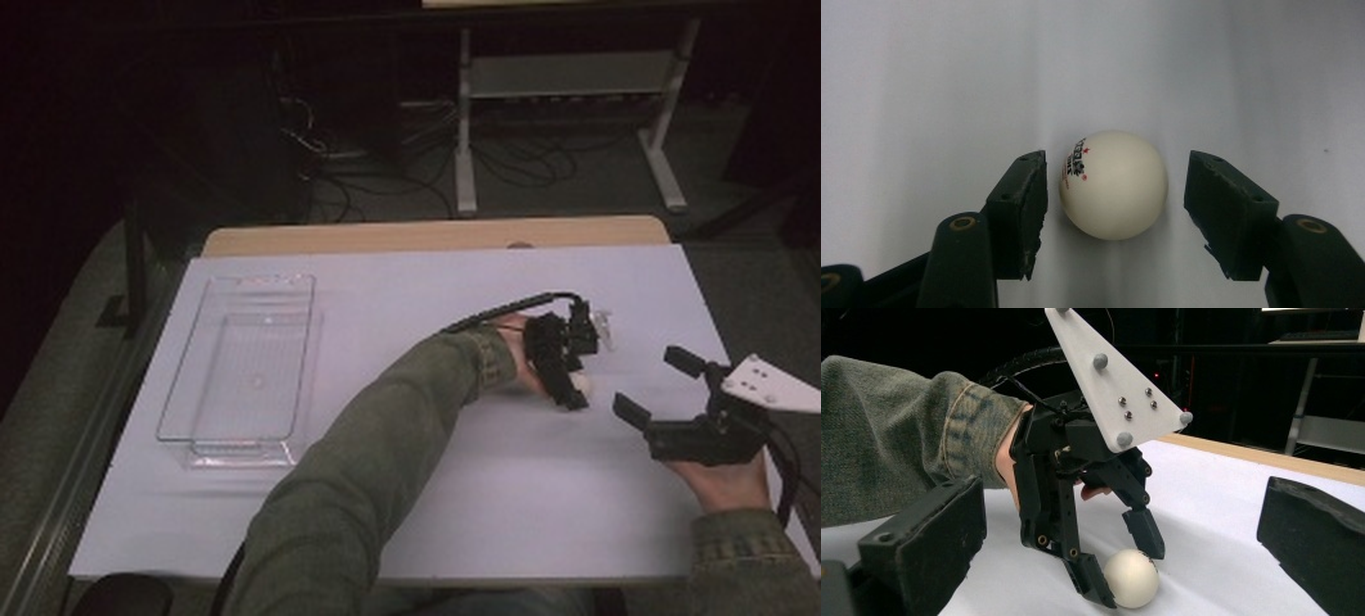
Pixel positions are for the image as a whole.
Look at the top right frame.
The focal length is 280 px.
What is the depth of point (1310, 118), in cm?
13.2
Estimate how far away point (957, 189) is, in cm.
13.2
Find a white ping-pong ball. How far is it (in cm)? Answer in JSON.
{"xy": [1112, 193], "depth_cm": 9.1}
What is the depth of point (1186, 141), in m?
0.13
